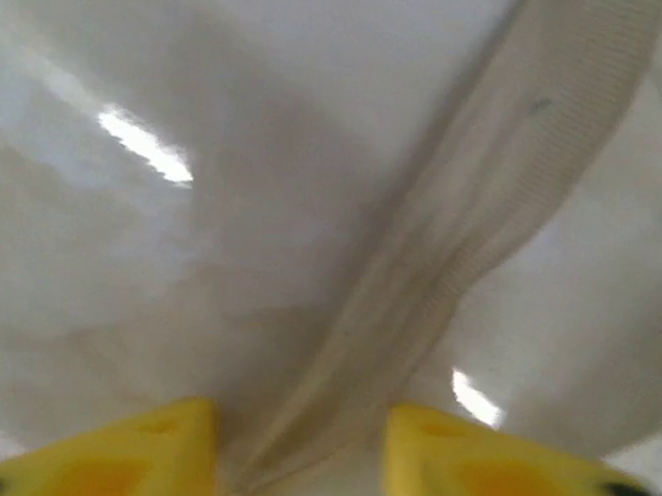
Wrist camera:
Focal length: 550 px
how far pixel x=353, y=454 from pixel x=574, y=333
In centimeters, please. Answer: around 4.4 centimeters
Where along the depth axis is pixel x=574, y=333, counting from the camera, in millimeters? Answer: around 98 millimeters
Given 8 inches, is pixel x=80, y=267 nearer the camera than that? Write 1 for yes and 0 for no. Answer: 1
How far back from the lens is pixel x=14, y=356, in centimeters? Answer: around 8.6 centimeters
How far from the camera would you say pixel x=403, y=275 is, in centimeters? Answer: around 9.1 centimeters
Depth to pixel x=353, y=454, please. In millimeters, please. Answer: around 98 millimeters
